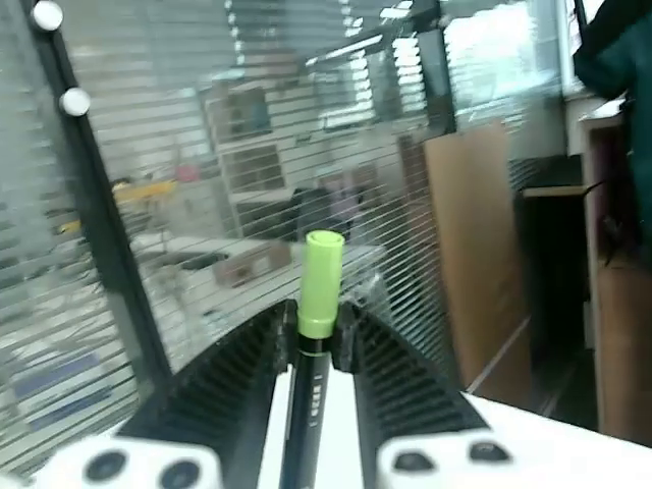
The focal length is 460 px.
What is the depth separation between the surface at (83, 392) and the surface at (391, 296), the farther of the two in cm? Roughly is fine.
44cm.
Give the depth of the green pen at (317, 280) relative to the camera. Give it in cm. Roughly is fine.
13cm.
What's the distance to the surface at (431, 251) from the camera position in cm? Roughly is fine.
116cm.
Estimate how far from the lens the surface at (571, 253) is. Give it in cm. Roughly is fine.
163cm.
